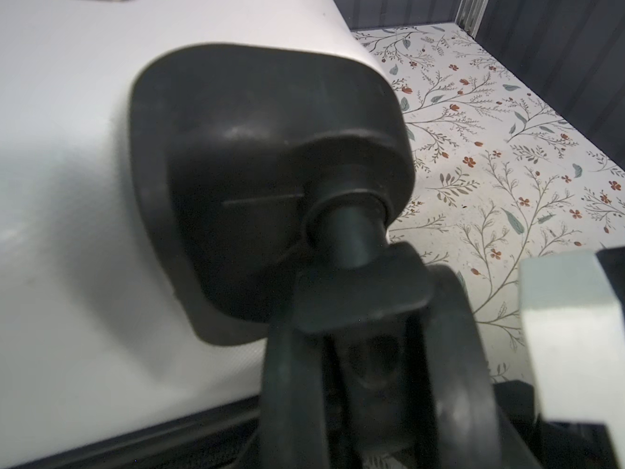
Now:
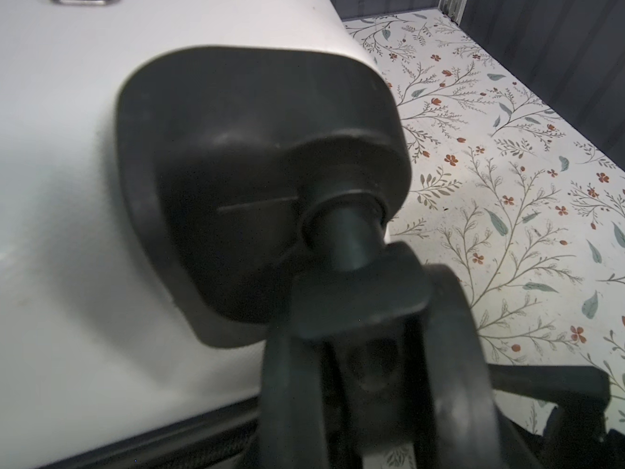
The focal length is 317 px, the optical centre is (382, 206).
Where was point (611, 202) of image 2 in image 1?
[623, 209]
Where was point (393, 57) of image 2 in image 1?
[413, 64]
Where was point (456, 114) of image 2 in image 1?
[474, 120]
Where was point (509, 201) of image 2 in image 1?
[525, 202]
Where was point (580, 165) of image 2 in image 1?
[592, 173]
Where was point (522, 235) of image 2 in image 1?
[537, 235]
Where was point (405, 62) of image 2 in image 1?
[424, 70]
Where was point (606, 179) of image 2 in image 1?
[618, 187]
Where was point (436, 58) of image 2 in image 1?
[453, 68]
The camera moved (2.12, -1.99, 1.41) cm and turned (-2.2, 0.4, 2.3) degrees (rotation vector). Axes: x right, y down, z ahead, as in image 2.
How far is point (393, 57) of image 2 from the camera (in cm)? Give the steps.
Match in image 1: (413, 64)
Lens distortion: small, but non-square pixels can throw off triangulation
Depth: about 49.6 cm
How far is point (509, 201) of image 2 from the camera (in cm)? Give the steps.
Match in image 1: (525, 202)
Lens distortion: small
With the camera's turn undone = (525, 202) rotated by (2.2, -0.4, -2.3) degrees = (522, 184)
Disparity in y = 184 - 201 = -17 px
Pixels from centre = 184 - 206 = -22 px
Depth = (focal length * move down - pixels from centre * move ahead) / disparity = (317 * (-1.99) - (-22) * 1.41) / (-17) = (-630.83 - (-31.02)) / (-17) = -599.81 / (-17) = 35.3 cm
